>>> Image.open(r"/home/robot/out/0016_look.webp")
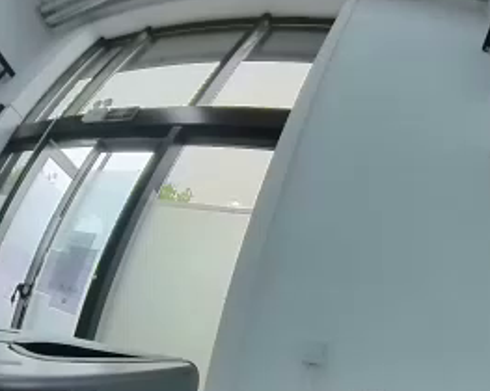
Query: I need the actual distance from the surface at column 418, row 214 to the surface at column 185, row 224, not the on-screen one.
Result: That's roughly 132.6 centimeters.
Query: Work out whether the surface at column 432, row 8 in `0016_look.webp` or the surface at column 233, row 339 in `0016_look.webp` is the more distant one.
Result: It would be the surface at column 432, row 8 in `0016_look.webp`.
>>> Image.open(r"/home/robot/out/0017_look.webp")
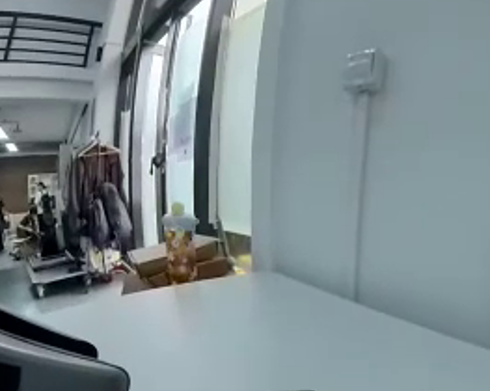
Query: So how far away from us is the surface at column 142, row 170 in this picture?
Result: 321.1 centimeters or so.
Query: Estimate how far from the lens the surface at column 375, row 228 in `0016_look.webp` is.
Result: Close to 104.2 centimeters.
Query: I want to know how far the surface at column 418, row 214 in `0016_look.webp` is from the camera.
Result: Roughly 101.0 centimeters from the viewpoint.
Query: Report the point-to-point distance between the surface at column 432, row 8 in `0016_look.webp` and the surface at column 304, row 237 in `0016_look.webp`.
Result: They're about 266.9 centimeters apart.
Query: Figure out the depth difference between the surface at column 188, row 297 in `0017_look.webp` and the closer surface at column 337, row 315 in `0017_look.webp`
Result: My estimate is 16.9 centimeters.
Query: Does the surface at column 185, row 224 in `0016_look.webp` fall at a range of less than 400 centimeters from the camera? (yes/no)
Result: yes
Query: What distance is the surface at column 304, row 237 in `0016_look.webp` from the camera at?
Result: About 112.1 centimeters.
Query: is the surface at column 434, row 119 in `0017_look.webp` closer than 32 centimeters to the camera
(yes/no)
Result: no
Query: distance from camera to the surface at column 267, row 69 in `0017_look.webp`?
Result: I'd say 83.3 centimeters.
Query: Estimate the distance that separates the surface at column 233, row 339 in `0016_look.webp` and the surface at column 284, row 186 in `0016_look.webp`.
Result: They're about 68.2 centimeters apart.
